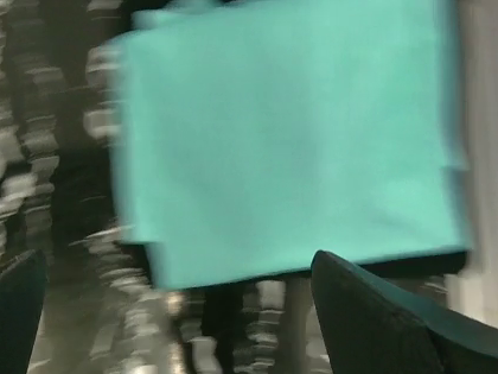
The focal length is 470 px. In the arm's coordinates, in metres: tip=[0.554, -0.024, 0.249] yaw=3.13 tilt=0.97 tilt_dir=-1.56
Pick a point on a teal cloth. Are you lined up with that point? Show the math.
Teal cloth: pixel (287, 120)
Where the gripper would land if lowered vertically: (191, 254)
Gap right in the image: about 0.075 m
Gap up in the image: about 0.102 m
Image right, in the arm's axes = (cos(yaw), sin(yaw)) = (cos(3.13), sin(3.13)) = (-1.000, 0.012)
Image up, in the arm's axes = (-sin(yaw), cos(yaw)) = (-0.012, -1.000)
Move = gap right * image right + gap up * image up = 0.075 * (-1.000, 0.012) + 0.102 * (-0.012, -1.000) = (-0.076, -0.101) m
New position = tip + move = (0.554, -0.024) + (-0.076, -0.101) = (0.478, -0.125) m
Distance to move = sqrt((-0.076)^2 + (-0.101)^2) = 0.126 m
Lined up (within 0.02 m)? 0.126 >= 0.02, so no
